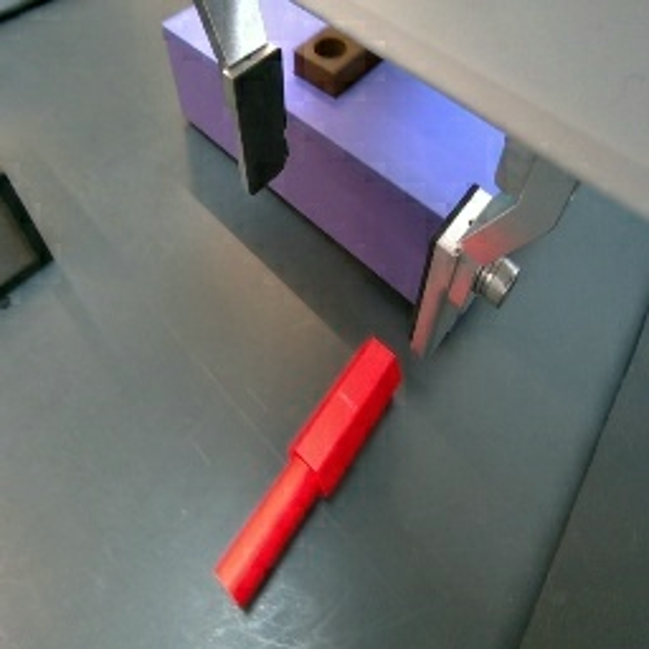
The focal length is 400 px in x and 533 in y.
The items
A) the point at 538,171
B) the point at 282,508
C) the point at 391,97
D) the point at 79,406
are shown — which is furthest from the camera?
the point at 391,97

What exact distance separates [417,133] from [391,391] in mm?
98

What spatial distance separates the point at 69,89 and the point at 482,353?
347 mm

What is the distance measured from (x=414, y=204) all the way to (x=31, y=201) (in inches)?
9.73

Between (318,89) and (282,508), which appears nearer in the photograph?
(282,508)

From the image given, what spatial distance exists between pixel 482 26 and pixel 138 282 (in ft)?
0.69

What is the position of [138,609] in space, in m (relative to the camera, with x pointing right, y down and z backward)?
(-0.069, 0.083, -0.151)

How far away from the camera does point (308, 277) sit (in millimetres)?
227

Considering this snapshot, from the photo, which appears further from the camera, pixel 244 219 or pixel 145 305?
pixel 244 219

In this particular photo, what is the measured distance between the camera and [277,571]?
0.516 feet

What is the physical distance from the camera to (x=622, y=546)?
5.48 inches

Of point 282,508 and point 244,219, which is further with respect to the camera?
point 244,219

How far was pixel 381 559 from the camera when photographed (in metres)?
0.16

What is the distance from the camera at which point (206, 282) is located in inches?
8.91

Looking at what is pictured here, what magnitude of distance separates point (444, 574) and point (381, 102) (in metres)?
0.17

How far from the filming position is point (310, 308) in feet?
0.71

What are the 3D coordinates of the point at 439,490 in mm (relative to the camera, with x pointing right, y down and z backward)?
(53, 54, -171)

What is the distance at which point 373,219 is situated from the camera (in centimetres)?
20.2

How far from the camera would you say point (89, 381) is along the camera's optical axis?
19.7 cm

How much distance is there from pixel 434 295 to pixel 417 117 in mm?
116

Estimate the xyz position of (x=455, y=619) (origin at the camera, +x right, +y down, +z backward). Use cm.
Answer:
(5.2, 8.4, -14.9)

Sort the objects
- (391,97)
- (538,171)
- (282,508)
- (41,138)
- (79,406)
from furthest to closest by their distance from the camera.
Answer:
(41,138)
(391,97)
(79,406)
(282,508)
(538,171)

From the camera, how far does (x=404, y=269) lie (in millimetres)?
204
